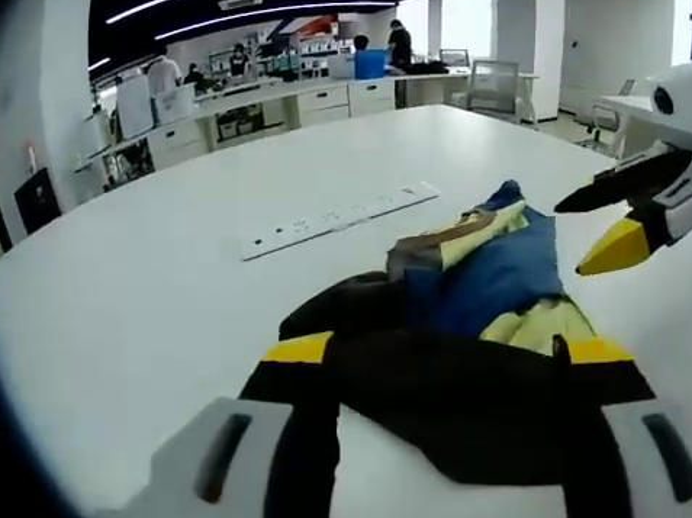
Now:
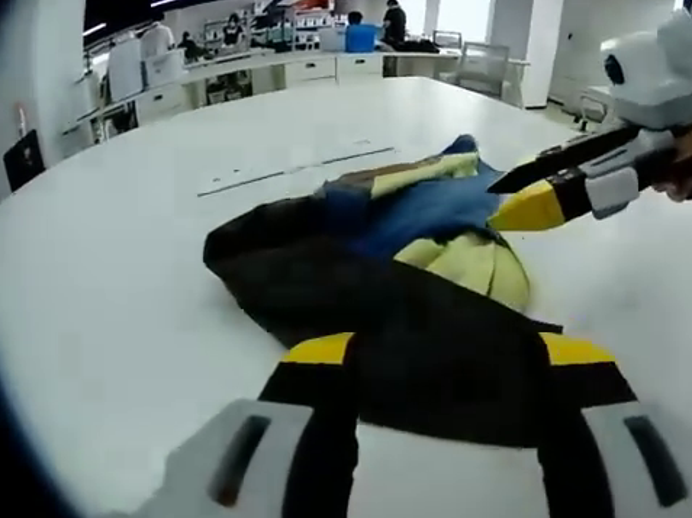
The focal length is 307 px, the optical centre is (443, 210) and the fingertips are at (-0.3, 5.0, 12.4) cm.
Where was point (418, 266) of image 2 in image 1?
[502, 341]
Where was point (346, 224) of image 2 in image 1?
[424, 303]
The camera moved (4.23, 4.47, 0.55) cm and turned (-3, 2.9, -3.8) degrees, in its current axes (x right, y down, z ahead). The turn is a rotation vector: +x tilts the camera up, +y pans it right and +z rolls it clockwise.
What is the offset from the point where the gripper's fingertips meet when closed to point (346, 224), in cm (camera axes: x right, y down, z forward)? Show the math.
Same point in image 1: (424, 303)
Lens distortion: small
With the camera's turn undone = (424, 303) rotated by (3, -2.9, 3.8) degrees = (403, 284)
Shift in y = 284 − 224 = 60 px
Pixels from centre = 284 − 210 = 74 px
Depth = (focal length × move down − pixels from centre × move ahead) / shift = (307 × 4.47 − 74 × 0.55) / 60 = (1372.29 − 40.7) / 60 = 1331.59 / 60 = 22.2 cm
Right of the camera ≈ -7.3 cm
Down from the camera ≈ 1.1 cm
From the fingertips = (right, down, depth) − fingertips = (-7.3, 1.1, 22.2) − (-0.3, 5.0, 12.4) = (-7.0, -3.9, 9.8) cm
Between the fingers? no
